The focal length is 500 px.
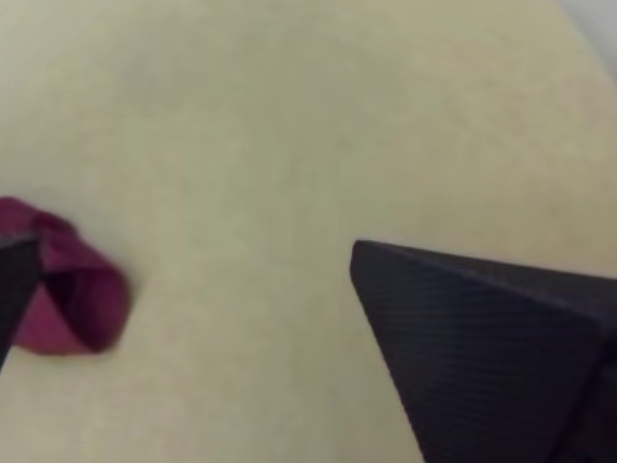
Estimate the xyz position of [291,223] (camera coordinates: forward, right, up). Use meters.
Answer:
(0.243, -0.008, 0.004)

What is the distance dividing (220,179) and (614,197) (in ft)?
0.73

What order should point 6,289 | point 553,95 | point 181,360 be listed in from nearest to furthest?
1. point 6,289
2. point 181,360
3. point 553,95

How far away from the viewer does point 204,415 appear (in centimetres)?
20.3

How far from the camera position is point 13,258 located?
85mm

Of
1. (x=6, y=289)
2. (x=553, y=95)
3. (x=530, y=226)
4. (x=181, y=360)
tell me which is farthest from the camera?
(x=553, y=95)

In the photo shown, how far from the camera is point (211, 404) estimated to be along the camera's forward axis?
20.6 centimetres

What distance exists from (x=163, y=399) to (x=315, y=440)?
0.07 meters

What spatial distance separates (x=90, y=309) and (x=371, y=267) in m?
0.16

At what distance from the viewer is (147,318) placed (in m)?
0.22

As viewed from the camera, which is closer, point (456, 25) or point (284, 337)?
point (284, 337)

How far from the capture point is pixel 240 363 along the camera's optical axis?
21.4 cm

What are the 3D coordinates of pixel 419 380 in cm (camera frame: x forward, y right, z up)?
(8.9, 2.1, -2.8)

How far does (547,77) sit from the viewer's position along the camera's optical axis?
0.927 ft

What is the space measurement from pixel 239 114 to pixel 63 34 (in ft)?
0.51

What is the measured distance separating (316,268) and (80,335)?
11.2 centimetres

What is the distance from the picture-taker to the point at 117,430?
198mm

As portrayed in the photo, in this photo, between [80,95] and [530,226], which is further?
[80,95]

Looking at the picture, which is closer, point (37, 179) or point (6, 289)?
point (6, 289)

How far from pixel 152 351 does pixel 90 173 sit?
107mm

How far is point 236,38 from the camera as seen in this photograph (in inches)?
11.73

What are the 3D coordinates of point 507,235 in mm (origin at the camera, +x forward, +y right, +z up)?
(239, 100, -6)

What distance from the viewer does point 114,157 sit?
259mm
